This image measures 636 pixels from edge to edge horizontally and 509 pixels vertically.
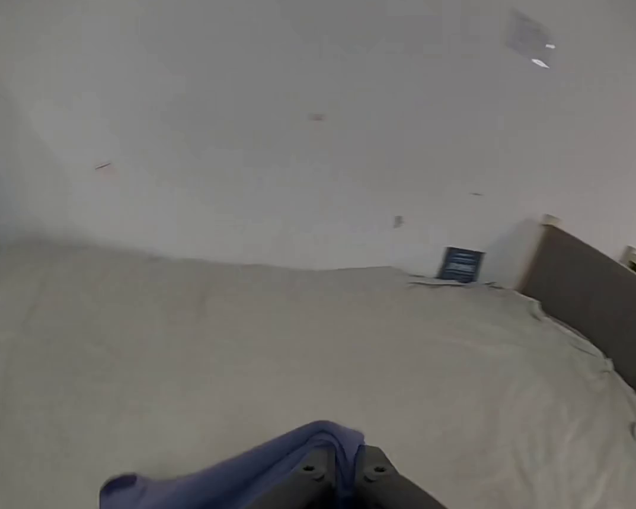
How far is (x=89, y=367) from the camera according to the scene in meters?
0.505

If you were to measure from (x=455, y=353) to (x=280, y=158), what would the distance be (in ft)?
2.429

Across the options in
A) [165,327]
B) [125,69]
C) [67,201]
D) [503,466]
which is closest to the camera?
[503,466]

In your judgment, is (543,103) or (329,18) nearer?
(329,18)

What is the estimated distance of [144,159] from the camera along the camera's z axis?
3.084ft

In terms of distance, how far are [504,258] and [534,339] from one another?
19.52 inches

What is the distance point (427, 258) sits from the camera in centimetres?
120.2

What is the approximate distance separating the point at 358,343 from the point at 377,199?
1.774 feet

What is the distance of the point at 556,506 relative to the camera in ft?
1.149

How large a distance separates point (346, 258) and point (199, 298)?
0.538 meters

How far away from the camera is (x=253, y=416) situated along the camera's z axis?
1.601ft

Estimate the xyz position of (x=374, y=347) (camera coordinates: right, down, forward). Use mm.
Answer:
(124, 205, 716)

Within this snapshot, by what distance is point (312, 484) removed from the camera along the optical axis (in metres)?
0.075

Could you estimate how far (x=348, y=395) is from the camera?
1.853 ft

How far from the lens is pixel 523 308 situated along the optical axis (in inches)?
39.72

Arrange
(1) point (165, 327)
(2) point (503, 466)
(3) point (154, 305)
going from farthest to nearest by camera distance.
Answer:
(3) point (154, 305) → (1) point (165, 327) → (2) point (503, 466)

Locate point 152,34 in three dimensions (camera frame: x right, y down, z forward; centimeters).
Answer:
(-49.8, -66.7, 79.9)

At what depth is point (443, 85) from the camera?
3.156 feet

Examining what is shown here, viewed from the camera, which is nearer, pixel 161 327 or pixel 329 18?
pixel 161 327

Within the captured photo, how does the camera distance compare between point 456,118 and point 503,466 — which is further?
point 456,118

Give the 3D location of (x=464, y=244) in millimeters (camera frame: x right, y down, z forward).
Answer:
(556, -48, 1200)

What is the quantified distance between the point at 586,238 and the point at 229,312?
1586 mm

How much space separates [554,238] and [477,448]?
0.945m
